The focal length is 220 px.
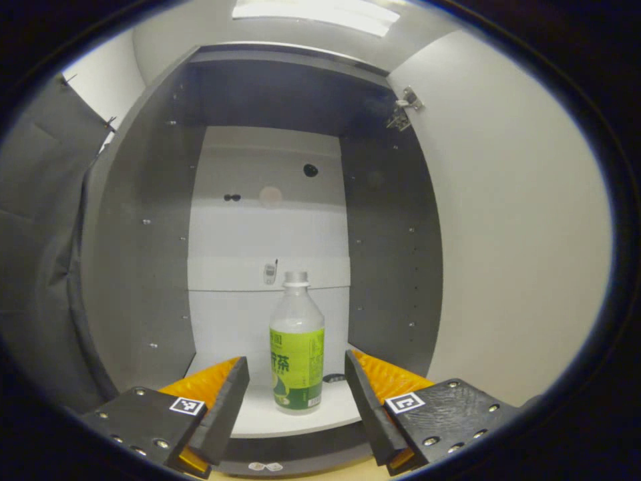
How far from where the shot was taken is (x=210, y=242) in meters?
0.413

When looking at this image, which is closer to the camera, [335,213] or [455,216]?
[455,216]

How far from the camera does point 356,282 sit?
0.486m

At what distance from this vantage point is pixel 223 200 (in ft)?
1.438

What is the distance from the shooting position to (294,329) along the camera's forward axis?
0.675 ft

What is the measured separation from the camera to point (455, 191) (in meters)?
0.226

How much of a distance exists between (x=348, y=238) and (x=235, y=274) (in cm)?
28.8

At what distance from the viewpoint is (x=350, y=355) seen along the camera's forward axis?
142mm

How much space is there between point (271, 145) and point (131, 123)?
429mm

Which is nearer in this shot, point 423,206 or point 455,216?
point 455,216

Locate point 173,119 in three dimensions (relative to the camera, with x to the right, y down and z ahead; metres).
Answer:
(-0.210, -0.211, 0.212)

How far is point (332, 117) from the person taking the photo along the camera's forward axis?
460 mm

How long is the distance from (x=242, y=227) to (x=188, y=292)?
204mm

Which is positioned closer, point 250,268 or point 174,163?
point 174,163

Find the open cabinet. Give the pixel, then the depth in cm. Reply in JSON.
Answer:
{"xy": [144, 220], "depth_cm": 18.4}

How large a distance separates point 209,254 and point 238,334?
0.691 ft

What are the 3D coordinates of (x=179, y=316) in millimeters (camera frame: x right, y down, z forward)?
(-247, 158, 299)

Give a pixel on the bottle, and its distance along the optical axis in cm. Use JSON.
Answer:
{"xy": [296, 347], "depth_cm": 20.1}

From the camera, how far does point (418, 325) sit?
0.927 feet
